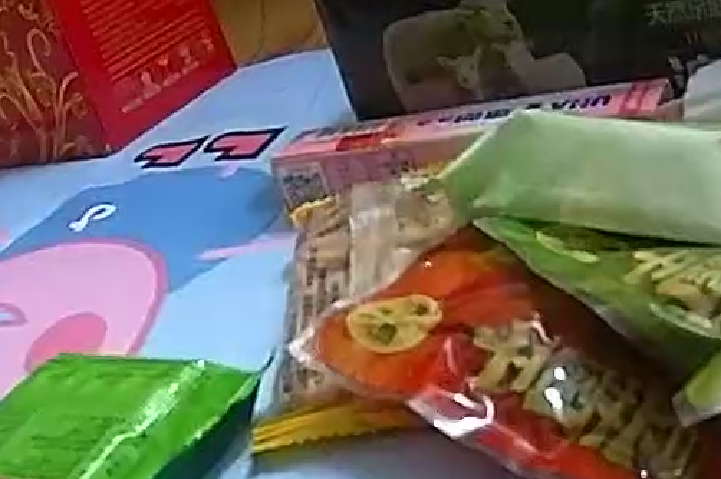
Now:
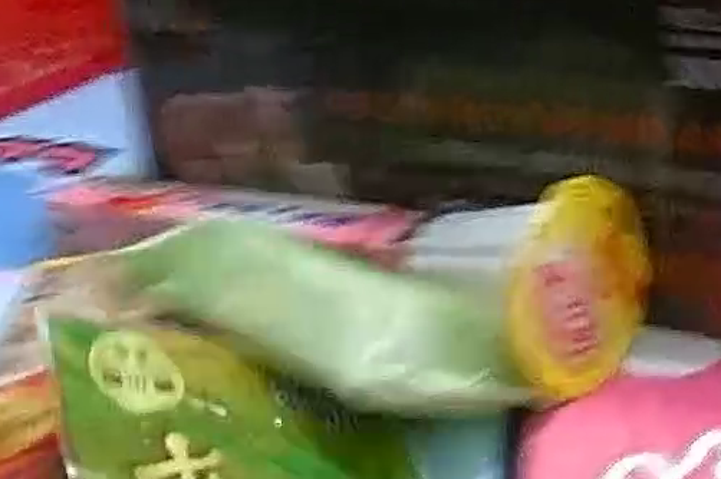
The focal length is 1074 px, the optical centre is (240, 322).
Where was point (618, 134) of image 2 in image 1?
out of view
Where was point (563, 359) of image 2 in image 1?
out of view
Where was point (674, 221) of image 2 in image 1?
out of view
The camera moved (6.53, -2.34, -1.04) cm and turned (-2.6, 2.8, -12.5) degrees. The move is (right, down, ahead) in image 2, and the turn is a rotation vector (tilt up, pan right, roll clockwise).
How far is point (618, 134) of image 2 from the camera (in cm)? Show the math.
In image 1: out of view, so can't triangulate
Depth ≈ 23.2 cm
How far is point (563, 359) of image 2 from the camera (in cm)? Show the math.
In image 1: out of view, so can't triangulate
Depth ≈ 22.5 cm
